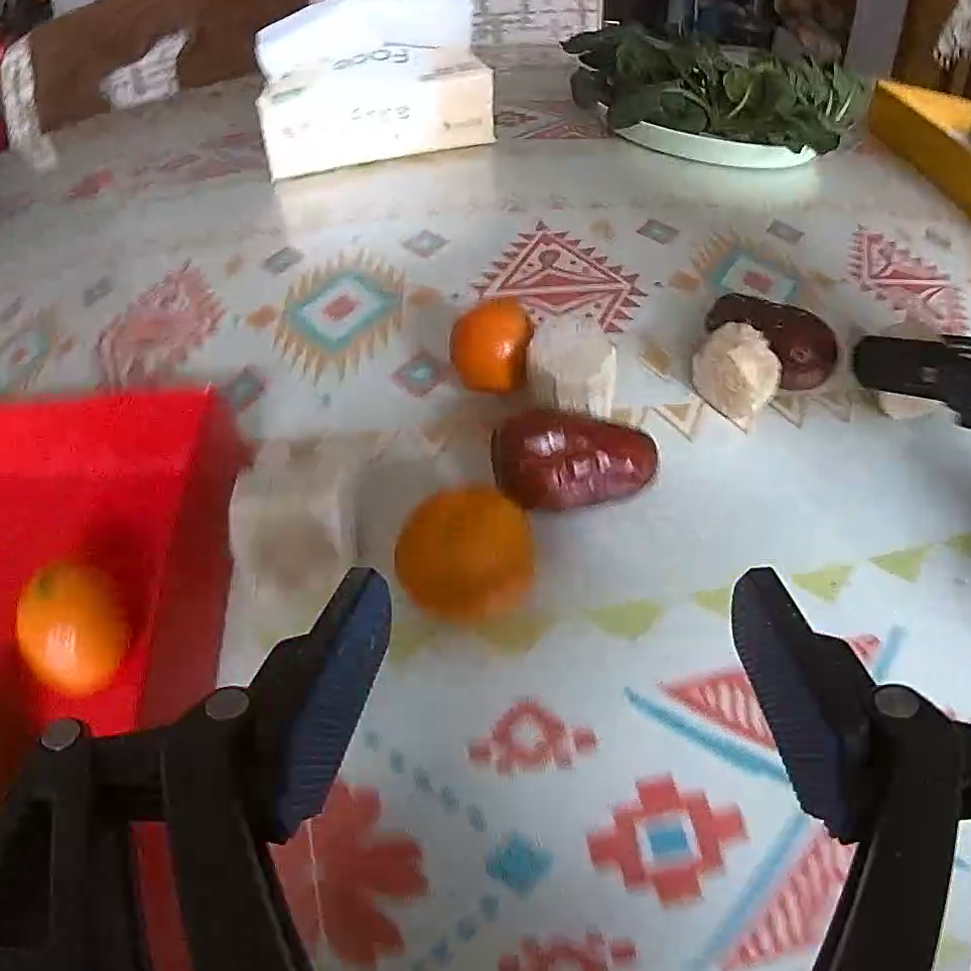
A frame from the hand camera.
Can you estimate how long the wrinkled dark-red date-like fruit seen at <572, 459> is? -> 48 millimetres
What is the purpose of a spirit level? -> A spirit level is used to check whether a surface is truly horizontal or vertical.
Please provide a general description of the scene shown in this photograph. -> A table covered with a colourful geometric-patterned cloth holds several small orange fruits, wrinkled dark-red date-like items and pale, off-white pieces. A red container holding an orange fruit stands on the left, while a tissue box and a dish of leafy greens are towards the back. The dark jaws of a gripper extend into the foreground.
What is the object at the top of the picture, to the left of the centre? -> A box of tissues
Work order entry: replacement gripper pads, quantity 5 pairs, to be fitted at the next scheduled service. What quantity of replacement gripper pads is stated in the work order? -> The work order states a quantity of 5 pairs.
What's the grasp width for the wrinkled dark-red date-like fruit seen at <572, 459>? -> 27 millimetres
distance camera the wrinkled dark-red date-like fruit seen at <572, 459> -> 166 millimetres
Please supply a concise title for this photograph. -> Gripper Above a Patterned Table of Produce
